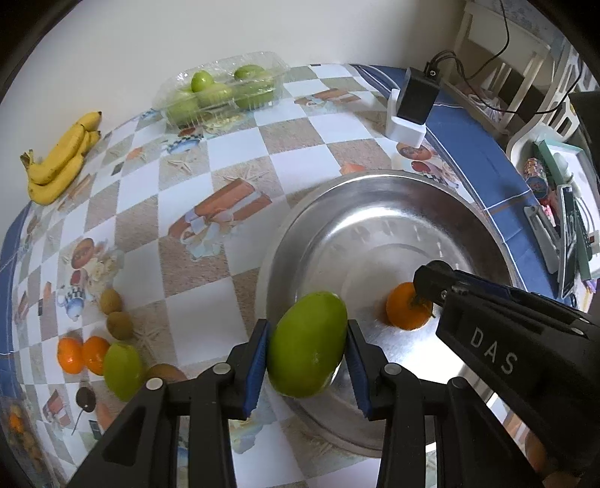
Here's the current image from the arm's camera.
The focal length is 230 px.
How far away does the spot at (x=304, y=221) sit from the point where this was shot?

Roughly 17.6 cm.

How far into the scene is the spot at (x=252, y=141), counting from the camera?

Roughly 24.1 cm.

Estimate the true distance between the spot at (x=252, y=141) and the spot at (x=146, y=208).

Roughly 14.6 cm.

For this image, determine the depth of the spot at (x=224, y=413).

Roughly 6.0 cm.

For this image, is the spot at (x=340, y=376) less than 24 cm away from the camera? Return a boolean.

True

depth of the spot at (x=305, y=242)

Roughly 18.2 cm.

